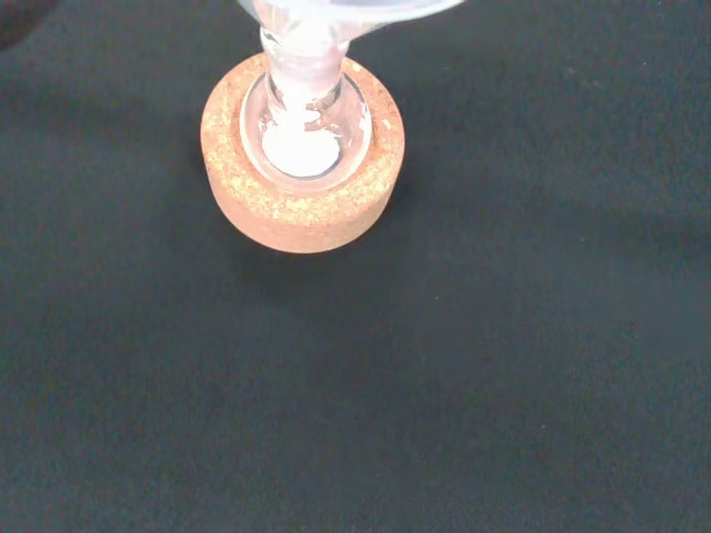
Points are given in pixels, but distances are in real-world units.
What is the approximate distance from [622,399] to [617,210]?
0.083 metres

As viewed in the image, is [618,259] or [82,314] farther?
[618,259]

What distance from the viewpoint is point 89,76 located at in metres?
0.293

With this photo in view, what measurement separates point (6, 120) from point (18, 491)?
148 millimetres

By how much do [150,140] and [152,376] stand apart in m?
0.100

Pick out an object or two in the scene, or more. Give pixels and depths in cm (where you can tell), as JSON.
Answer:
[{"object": "flask", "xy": [306, 123], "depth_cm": 24.5}, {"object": "funnel", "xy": [333, 10]}]

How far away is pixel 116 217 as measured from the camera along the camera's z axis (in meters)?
0.274

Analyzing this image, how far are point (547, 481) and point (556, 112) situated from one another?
0.537 ft

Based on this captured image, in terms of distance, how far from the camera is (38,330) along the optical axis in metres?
0.256

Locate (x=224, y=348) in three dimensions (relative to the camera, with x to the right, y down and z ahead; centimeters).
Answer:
(-5.2, 3.1, 26.2)

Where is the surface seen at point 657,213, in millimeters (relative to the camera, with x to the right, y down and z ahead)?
(132, -24, 304)

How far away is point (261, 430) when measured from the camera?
0.254 meters

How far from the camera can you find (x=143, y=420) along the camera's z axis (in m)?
0.250

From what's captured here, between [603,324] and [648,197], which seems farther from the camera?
[648,197]

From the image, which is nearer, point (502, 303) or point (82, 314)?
point (82, 314)

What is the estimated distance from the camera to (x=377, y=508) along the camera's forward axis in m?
0.250

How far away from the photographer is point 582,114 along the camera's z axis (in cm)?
31.6

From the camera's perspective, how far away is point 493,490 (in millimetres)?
257
